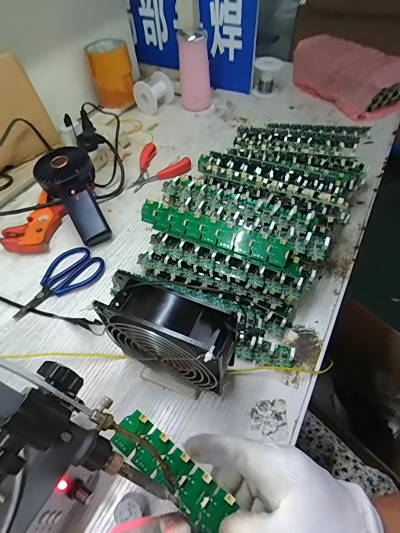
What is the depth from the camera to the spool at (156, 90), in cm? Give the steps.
Edge pixels: (135, 103), (171, 82)
Real span across the view ≈ 9.3 cm
Span in pixels = sqrt((171 - 135)^2 + (103 - 82)^2) = 42 px
Focal length ≈ 320 px
Depth = focal length * real span / span in pixels = 320 * 9.3 / 42 = 70.9 cm
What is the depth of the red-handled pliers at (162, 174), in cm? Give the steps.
Edge pixels: (154, 143), (136, 192)
Real span across the view ≈ 9.7 cm
Span in pixels = sqrt((154 - 136)^2 + (192 - 143)^2) = 52 px
Depth = focal length * real span / span in pixels = 320 * 9.7 / 52 = 59.7 cm
